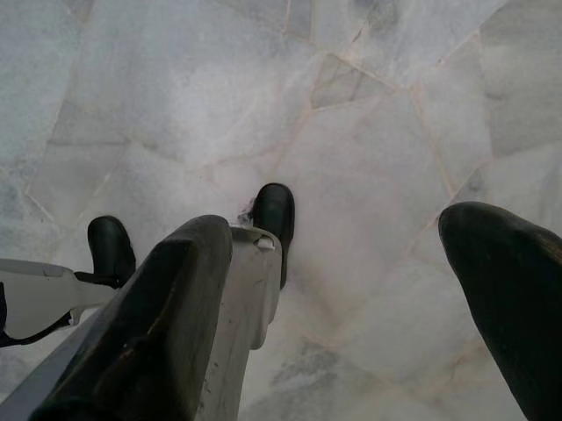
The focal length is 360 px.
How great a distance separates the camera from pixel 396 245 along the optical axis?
24.99 inches

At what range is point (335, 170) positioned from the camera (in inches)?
24.58

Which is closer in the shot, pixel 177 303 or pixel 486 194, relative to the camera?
pixel 177 303

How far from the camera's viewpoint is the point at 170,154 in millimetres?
632

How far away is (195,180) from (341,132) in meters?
0.272

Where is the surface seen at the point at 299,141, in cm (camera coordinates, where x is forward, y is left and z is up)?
(62.1, -3.5, 11.3)

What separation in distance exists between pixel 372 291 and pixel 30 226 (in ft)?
2.112

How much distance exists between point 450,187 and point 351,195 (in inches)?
6.93

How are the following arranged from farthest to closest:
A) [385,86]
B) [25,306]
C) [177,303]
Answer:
1. [385,86]
2. [25,306]
3. [177,303]

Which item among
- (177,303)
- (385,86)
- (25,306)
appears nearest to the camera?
(177,303)

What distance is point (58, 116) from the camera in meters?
0.630

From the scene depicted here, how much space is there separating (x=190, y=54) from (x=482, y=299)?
0.636m

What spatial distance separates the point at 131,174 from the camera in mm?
637

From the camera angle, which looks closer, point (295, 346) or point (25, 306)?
point (25, 306)

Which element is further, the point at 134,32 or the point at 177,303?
the point at 134,32

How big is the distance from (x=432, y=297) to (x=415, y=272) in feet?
0.190

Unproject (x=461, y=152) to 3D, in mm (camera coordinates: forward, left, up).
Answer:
(616, -319, 94)

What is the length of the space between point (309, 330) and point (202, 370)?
61.6cm

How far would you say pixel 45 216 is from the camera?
649 millimetres

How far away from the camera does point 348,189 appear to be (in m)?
0.627

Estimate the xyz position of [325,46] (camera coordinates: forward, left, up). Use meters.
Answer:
(0.602, -0.078, 0.273)

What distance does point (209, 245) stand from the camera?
7.9cm

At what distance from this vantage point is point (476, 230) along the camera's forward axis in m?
0.083
